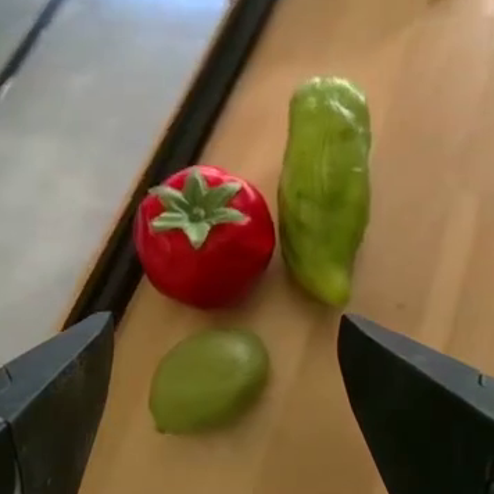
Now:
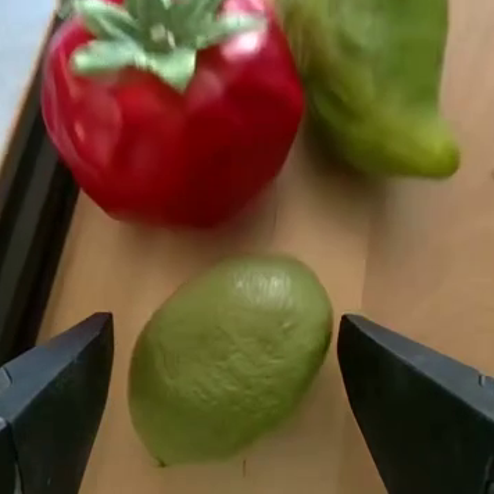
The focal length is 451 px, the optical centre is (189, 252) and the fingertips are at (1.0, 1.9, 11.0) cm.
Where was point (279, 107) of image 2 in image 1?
[251, 256]
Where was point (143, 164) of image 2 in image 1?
[178, 275]
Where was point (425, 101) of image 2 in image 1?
[337, 262]
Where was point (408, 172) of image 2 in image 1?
[325, 298]
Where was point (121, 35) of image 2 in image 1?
[179, 209]
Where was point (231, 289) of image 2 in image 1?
[212, 345]
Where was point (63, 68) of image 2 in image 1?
[146, 219]
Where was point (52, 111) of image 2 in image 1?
[138, 236]
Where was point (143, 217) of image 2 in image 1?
[176, 298]
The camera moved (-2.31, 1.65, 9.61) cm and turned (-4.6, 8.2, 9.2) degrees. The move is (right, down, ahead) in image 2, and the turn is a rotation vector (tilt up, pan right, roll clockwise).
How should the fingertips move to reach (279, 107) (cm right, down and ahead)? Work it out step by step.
In image 1: (251, 256)
Lens distortion: small
With the camera's turn undone = (251, 256) rotated by (4.6, -8.2, -9.2) degrees = (183, 215)
Shift in y = 215 − 107 = 108 px
Pixels from centre = 215 − 252 = -37 px
Depth = (focal length × move down − pixels from centre × move ahead) / shift = (451 × 1.65 − (-37) × 9.61) / 108 = (744.15 − (-355.57)) / 108 = 1099.72 / 108 = 10.2 cm
Right of the camera = (x − centre x) × depth / focal length = (279 − 189) × 10.2 / 451 = 2.0 cm
Down from the camera = (y − centre y) × depth / focal length = (107 − 252) × 10.2 / 451 = -3.3 cm
From the fingertips = (right, down, depth) − fingertips = (2.0, -3.3, 10.2) − (1.0, 1.9, 11.0) = (1.0, -5.2, -0.8) cm
Between the fingers? no
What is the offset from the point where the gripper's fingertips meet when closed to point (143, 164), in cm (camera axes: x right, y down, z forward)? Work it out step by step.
In image 1: (178, 275)
Lens distortion: small
With the camera's turn undone = (178, 275) rotated by (4.6, -8.2, -9.2) degrees = (114, 246)
Shift in y = 246 − 164 = 82 px
Pixels from centre = 246 − 252 = -6 px
Depth = (focal length × move down − pixels from centre × move ahead) / shift = (451 × 1.65 − (-6) × 9.61) / 82 = (744.15 − (-57.66)) / 82 = 801.81 / 82 = 9.8 cm
Right of the camera = (x − centre x) × depth / focal length = (143 − 189) × 9.8 / 451 = -1.0 cm
Down from the camera = (y − centre y) × depth / focal length = (164 − 252) × 9.8 / 451 = -1.9 cm
From the fingertips = (right, down, depth) − fingertips = (-1.0, -1.9, 9.8) − (1.0, 1.9, 11.0) = (-2.0, -3.8, -1.2) cm
Between the fingers? no
